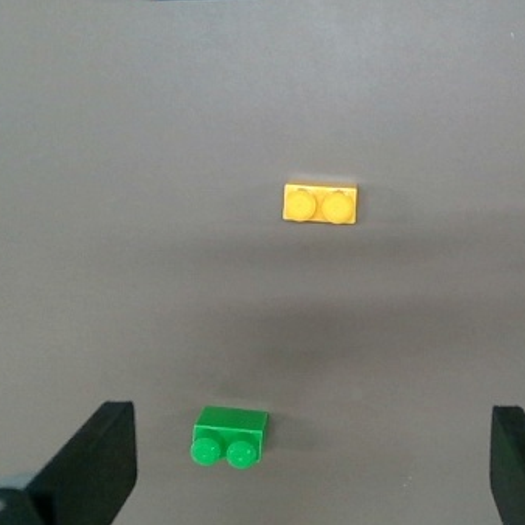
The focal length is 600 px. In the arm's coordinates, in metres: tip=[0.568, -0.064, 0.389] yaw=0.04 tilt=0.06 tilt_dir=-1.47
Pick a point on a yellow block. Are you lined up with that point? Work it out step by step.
Yellow block: pixel (309, 202)
Spot straight below the gripper: (341, 200)
Offset right in the image ≈ -0.027 m
Offset up in the image ≈ -0.001 m
Image right, in the arm's axes = (cos(yaw), sin(yaw)) = (cos(0.04), sin(0.04)) = (0.999, 0.040)
Image up, in the arm's axes = (-sin(yaw), cos(yaw)) = (-0.040, 0.999)
Move = offset right × image right + offset up × image up = -0.027 × (0.999, 0.040) + (-0.001) × (-0.040, 0.999) = (-0.027, -0.002) m
Target = tip + move = (0.568, -0.064) + (-0.027, -0.002) = (0.541, -0.066) m
Length of the move = √((-0.027)² + (-0.002)²) = 0.027 m
Lined up (within 0.02 m)? 0.027 ≥ 0.02, so no
